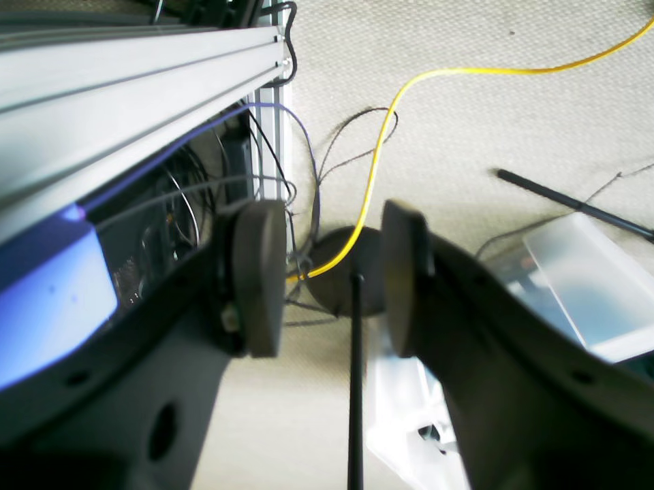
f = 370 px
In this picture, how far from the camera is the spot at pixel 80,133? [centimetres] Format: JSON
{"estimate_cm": 17.2}
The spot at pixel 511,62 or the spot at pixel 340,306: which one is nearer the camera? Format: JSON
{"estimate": "spot at pixel 511,62"}
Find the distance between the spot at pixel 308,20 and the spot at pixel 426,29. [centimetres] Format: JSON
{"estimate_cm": 18.0}
